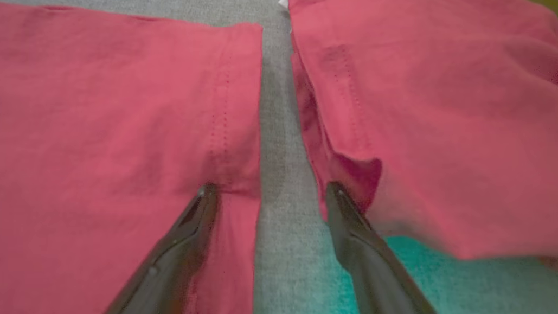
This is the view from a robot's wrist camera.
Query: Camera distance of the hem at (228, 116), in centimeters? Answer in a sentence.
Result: The camera sees the hem at (228, 116) at a depth of 10.0 centimeters.
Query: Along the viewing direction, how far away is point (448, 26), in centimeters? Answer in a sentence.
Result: From the lens, point (448, 26) is about 11.3 centimeters away.
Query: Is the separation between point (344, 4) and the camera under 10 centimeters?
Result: Nope
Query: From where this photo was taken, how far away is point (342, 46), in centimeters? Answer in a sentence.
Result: Relative to the camera, point (342, 46) sits at a depth of 10.7 centimeters.
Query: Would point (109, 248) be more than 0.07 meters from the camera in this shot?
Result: Yep
